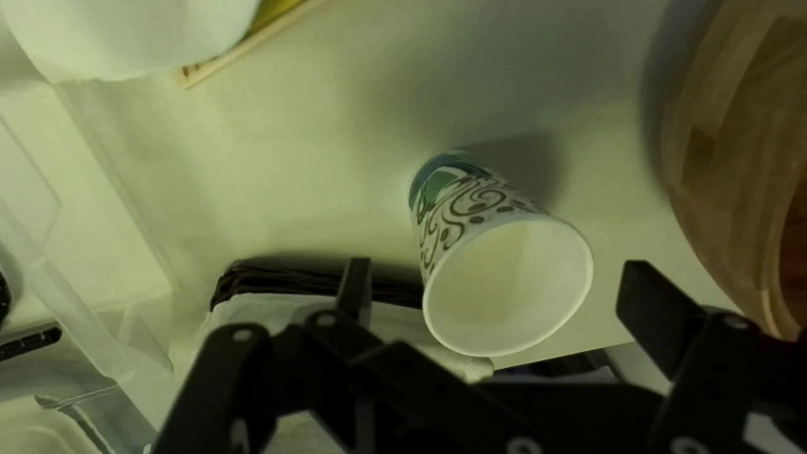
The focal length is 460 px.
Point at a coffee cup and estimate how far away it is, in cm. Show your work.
Location: (499, 265)
Endpoints: (433, 335), (527, 197)
Size in the image = sqrt((527 - 433)^2 + (335 - 197)^2) = 167 px
True size: about 8.4 cm
Distance from the camera = focal length * true size / size in the image = 460 * 8.4 / 167 = 23.1 cm
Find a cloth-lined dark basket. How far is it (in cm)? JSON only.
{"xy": [272, 280], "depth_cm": 30.8}
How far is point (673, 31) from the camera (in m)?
0.290
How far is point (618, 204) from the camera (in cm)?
36.1
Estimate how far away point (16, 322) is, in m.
0.306
